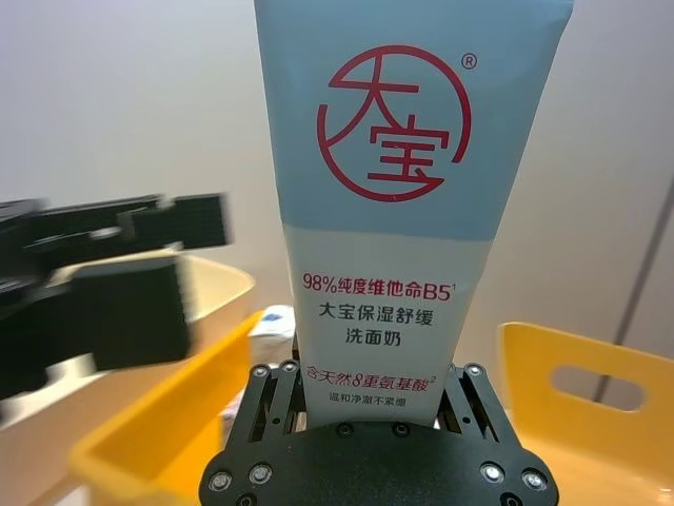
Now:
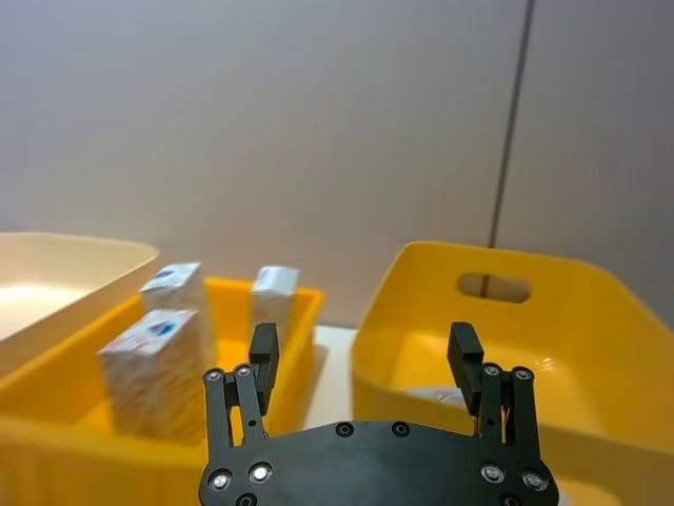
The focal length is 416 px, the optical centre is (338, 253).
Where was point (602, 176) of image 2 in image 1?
out of view
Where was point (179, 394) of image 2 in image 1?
hidden
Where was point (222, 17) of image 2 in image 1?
hidden
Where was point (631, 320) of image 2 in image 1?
out of view
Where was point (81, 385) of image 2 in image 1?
[176, 426]
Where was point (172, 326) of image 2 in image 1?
hidden
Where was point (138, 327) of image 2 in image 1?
hidden
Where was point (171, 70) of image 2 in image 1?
hidden
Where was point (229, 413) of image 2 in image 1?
on the gripper
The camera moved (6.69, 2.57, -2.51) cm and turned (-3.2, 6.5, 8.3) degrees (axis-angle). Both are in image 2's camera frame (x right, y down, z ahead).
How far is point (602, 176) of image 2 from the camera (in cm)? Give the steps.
Same point in image 1: out of view, so can't triangulate
Estimated depth ≈ 41.9 cm
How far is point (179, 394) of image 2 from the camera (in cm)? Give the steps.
Same point in image 1: hidden, so can't triangulate
Estimated depth ≈ 27.8 cm
